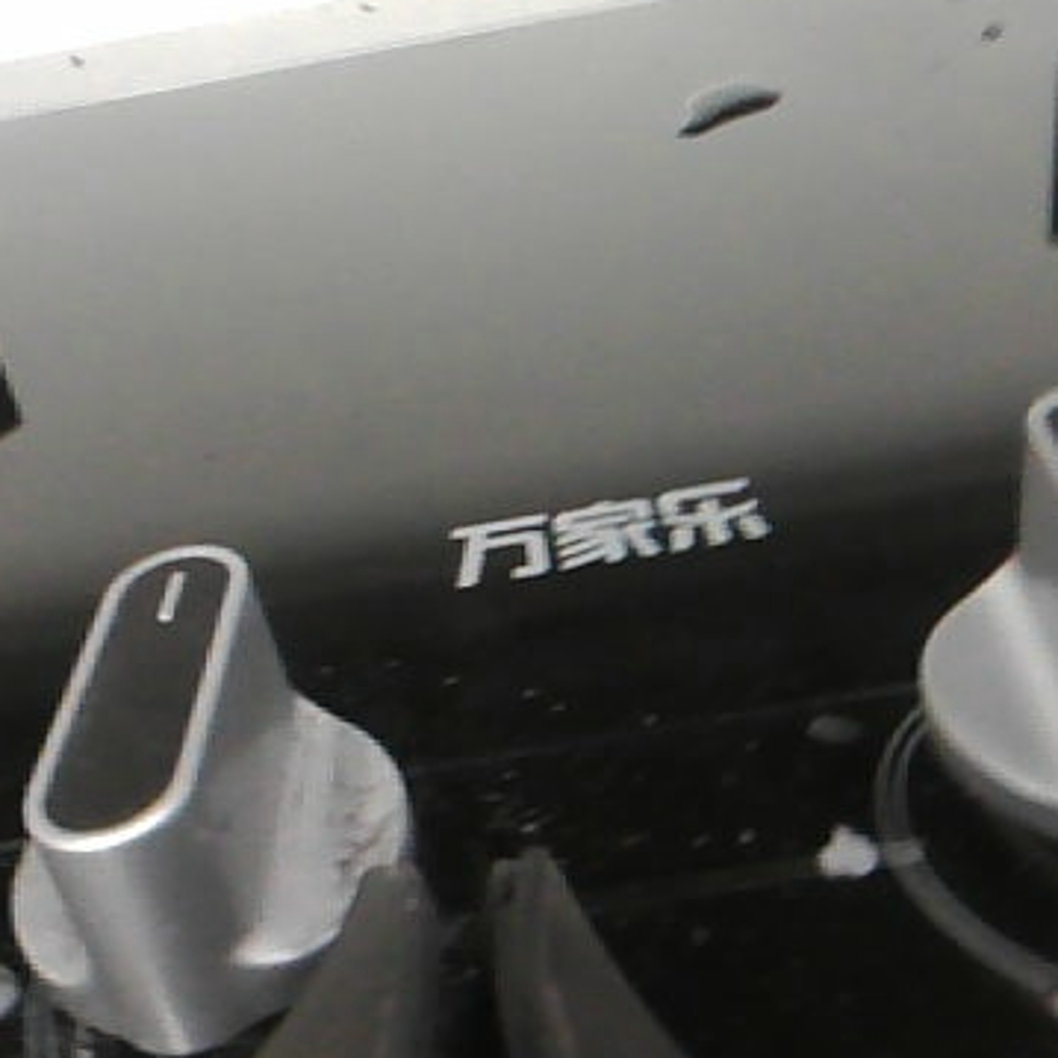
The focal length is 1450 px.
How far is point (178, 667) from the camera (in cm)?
14.4
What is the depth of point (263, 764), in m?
0.15
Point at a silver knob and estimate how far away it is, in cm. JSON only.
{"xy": [210, 814], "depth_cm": 13.4}
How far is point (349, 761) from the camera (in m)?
0.16
